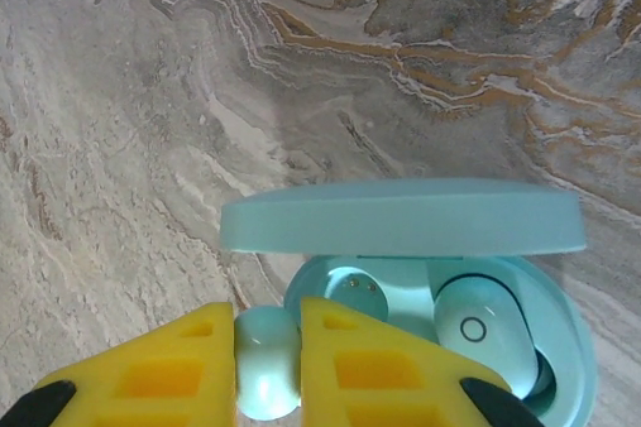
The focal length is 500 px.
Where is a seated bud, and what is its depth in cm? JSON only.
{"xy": [484, 322], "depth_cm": 8.3}
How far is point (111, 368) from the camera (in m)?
0.07
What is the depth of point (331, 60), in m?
0.13
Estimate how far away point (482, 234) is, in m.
0.06
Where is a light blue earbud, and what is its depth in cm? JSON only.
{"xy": [267, 379], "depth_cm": 8.4}
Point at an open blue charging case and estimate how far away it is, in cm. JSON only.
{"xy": [570, 344], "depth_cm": 8.2}
